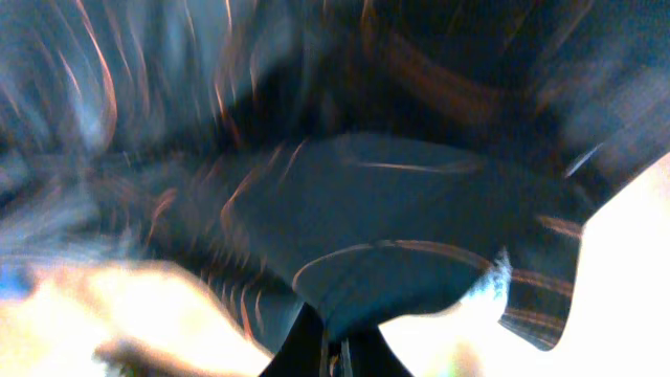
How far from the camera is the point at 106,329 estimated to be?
1.825 ft

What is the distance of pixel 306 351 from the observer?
2.36 inches

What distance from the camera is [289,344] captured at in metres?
0.062

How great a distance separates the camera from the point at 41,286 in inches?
22.91

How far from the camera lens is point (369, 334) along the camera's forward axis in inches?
2.56

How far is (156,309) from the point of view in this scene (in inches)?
16.20

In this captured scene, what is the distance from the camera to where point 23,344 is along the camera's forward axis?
676 millimetres
